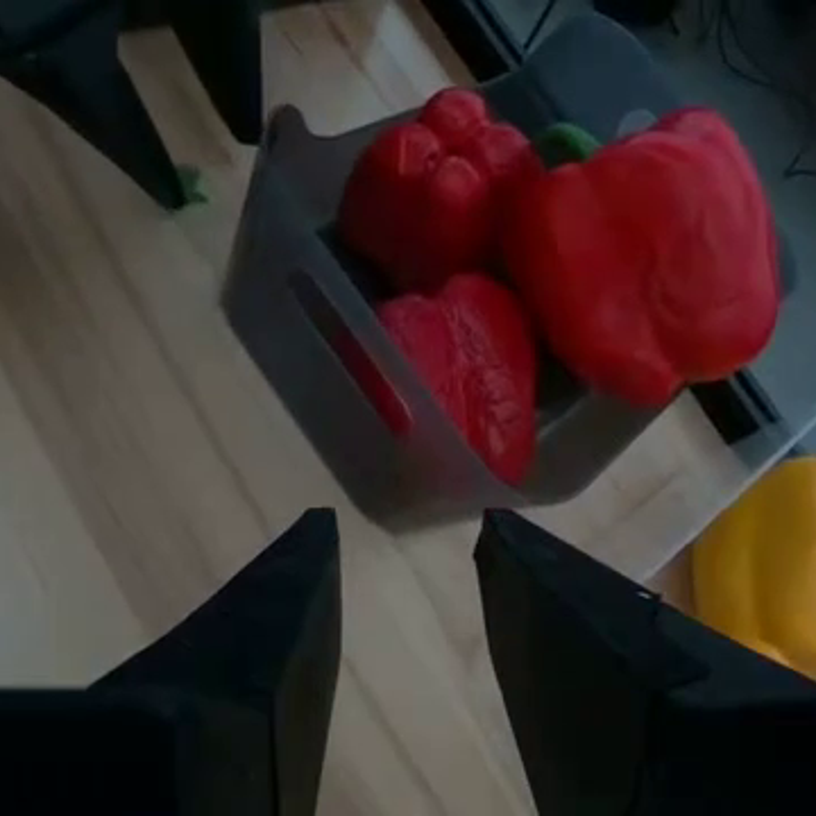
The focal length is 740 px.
The depth of the red bell pepper at (438, 171) is 0.230 m.
The red bell pepper at (438, 171) has a width of 0.060 m.
The distance from the red bell pepper at (438, 171) to the grey bin at (590, 82) is 0.123 m.
